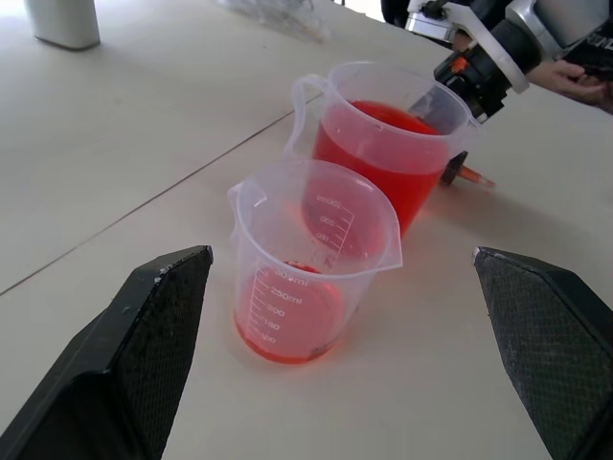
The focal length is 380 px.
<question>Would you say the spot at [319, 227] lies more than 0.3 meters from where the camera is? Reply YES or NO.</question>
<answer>NO</answer>
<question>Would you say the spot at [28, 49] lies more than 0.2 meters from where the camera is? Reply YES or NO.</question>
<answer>YES</answer>
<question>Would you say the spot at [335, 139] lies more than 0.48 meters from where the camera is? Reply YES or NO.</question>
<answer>NO</answer>
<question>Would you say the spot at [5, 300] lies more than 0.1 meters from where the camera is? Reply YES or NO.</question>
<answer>YES</answer>
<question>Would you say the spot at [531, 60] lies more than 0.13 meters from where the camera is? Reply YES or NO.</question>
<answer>YES</answer>
